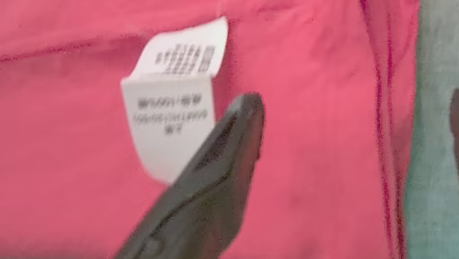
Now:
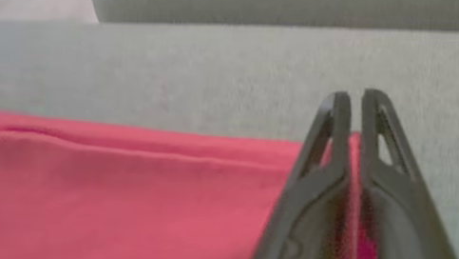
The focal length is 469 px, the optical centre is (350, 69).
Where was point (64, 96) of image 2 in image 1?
out of view
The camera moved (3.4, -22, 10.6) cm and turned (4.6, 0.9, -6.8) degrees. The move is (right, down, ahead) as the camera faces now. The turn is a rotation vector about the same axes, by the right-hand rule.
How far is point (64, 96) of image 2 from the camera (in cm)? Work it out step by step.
In image 1: out of view, so can't triangulate
Depth by eye ≈ 25.1 cm
